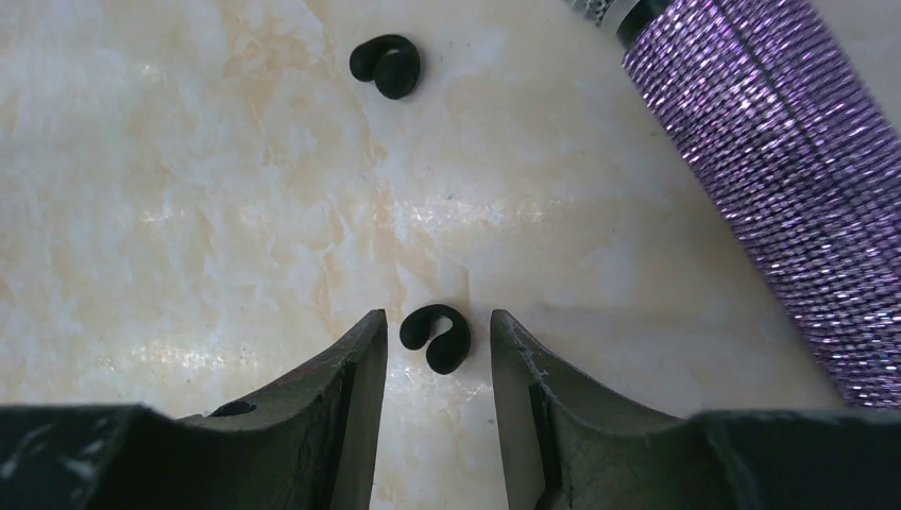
Operator: Give the distance from the end effector fingertips to the purple glitter microphone. Report lengths in centimeters.
Robot: 10.5 centimetres
Operator: Would the hand remain short of the black earbud at (386,63) following a 20 centimetres forward move along its axis? (yes/no)
Robot: no
Operator: is the black earbud at (386,63) more right than the gripper fingers
(yes/no)
Robot: no
